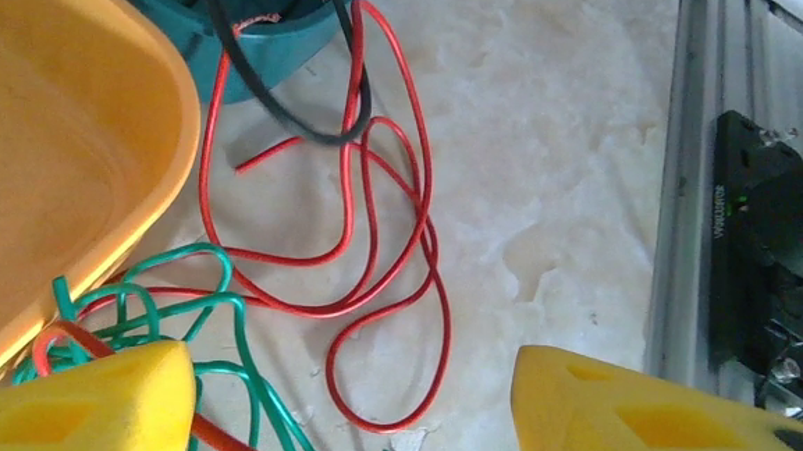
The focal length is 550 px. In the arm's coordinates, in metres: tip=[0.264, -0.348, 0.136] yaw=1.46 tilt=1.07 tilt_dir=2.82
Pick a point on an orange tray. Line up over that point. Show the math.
Orange tray: pixel (56, 109)
Where the gripper would land: (228, 447)
Gap right in the picture ~ -0.086 m
Gap up in the picture ~ 0.117 m
Picture right, in the arm's axes = (cos(yaw), sin(yaw)) = (cos(1.46), sin(1.46)) = (0.111, 0.994)
Picture up, in the arm's axes = (-sin(yaw), cos(yaw)) = (-0.994, 0.111)
Move = gap right * picture right + gap up * picture up = -0.086 * (0.111, 0.994) + 0.117 * (-0.994, 0.111) = (-0.126, -0.072) m
Goal = tip + move = (0.264, -0.348) + (-0.126, -0.072) = (0.138, -0.420) m
Distance to move = sqrt((-0.126)**2 + (-0.072)**2) = 0.145 m
Already lined up (within 0.02 m)? 0.145 >= 0.02, so no
